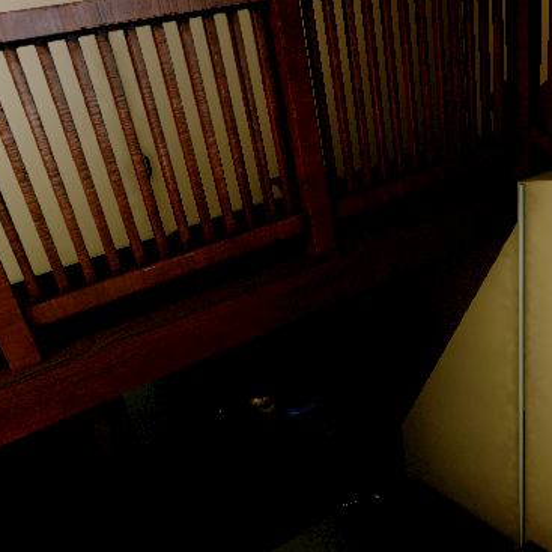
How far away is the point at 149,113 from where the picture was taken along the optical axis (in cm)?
153

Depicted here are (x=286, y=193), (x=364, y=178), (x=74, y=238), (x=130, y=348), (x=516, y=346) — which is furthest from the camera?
(x=516, y=346)

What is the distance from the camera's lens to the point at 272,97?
1748 mm

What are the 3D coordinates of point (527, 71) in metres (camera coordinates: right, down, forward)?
(1.06, -0.85, 2.32)

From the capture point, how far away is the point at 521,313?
8.48ft

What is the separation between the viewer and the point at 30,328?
4.59 ft

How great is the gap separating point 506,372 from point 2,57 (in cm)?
319

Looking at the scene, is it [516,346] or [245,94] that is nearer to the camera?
[245,94]

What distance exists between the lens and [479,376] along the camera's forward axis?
2965mm

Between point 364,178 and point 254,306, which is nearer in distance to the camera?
point 254,306

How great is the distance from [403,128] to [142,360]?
3128 millimetres

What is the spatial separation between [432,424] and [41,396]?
283 cm

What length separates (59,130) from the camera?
2.70 metres

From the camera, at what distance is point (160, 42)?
5.00 ft

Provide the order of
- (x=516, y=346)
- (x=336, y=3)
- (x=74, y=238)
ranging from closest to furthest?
1. (x=74, y=238)
2. (x=516, y=346)
3. (x=336, y=3)

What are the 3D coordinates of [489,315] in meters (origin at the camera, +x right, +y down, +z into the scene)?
(1.15, 0.24, 2.77)

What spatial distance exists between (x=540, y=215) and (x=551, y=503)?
5.44 ft

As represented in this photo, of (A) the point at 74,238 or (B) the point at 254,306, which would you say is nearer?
(A) the point at 74,238

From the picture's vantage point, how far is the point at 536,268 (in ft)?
8.12

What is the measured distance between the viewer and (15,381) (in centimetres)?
138

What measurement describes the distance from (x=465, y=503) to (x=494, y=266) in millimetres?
1826

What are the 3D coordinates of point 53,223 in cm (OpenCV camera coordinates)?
(-130, -30, 274)

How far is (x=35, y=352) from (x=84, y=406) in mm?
247
